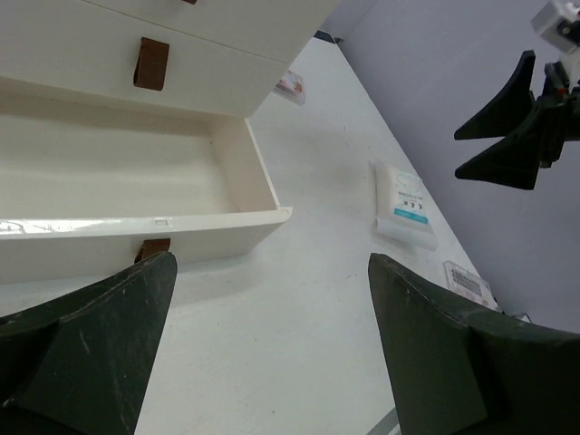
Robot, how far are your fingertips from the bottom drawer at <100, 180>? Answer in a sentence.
The separation between the fingertips and the bottom drawer at <100, 180> measures 25.3 centimetres.
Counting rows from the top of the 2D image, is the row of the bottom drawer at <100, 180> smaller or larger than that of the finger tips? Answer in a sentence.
The row number is smaller for the bottom drawer at <100, 180>.
